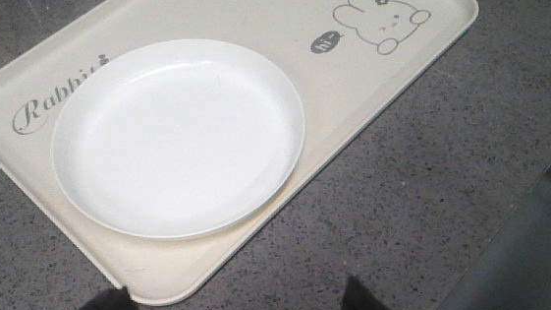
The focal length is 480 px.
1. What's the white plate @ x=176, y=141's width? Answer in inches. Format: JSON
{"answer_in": 7.2}
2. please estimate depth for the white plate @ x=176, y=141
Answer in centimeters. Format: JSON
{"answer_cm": 36.4}
